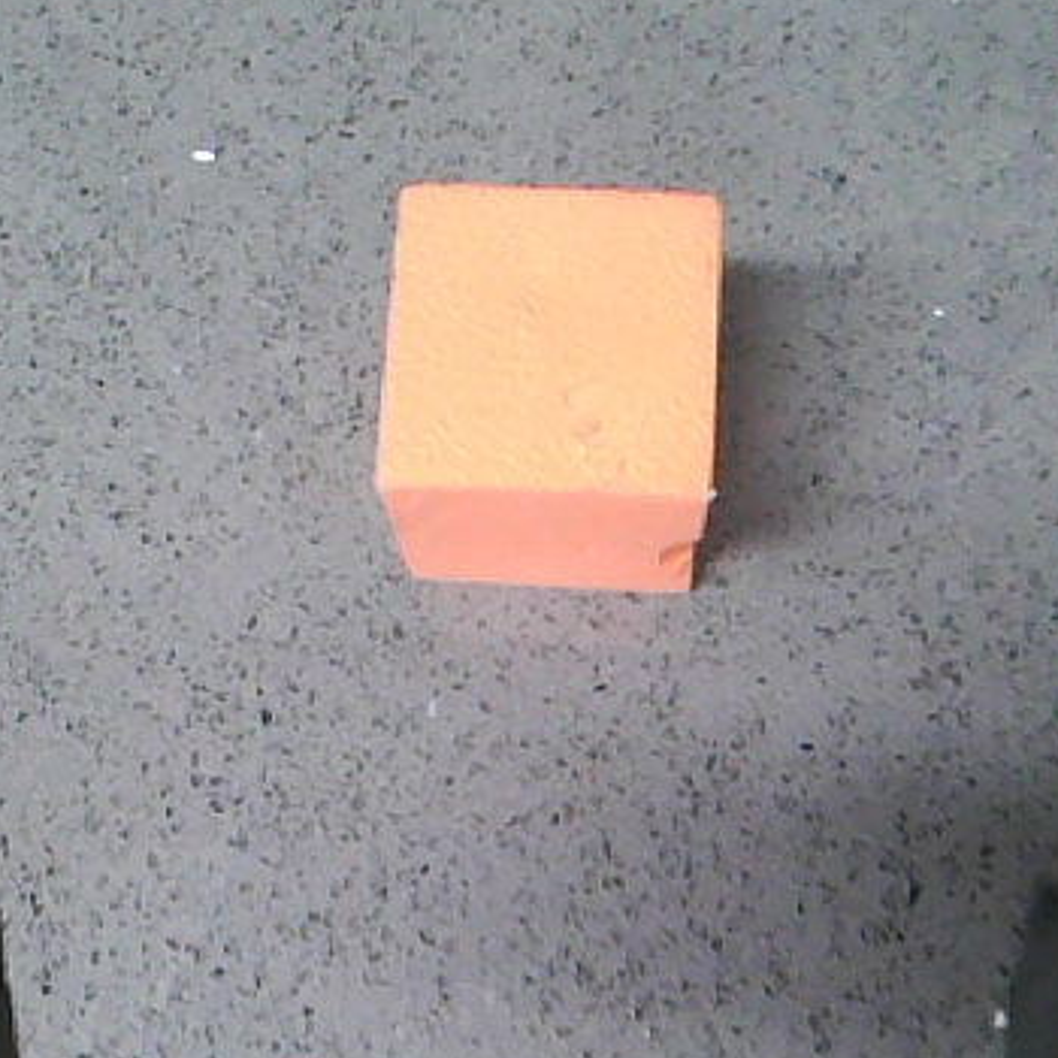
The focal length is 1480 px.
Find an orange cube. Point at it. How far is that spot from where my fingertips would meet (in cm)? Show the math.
Where the fingertips would meet: pixel (548, 1011), depth ≈ 11.7 cm
Orange cube: pixel (557, 312), depth ≈ 27.0 cm
Forward = object depth − fingertip depth = 27.0 − 11.7 = 15.3 cm
Right of the fingertips ≈ 0.6 cm
Down from the fingertips ≈ -8.5 cm
Distance = √(forward² + right² + down²) = √(15.3² + 0.6² + (-8.5)²) = 17.5 cm
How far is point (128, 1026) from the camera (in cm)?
30.2
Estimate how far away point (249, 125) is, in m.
0.353
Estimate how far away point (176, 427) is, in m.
0.334
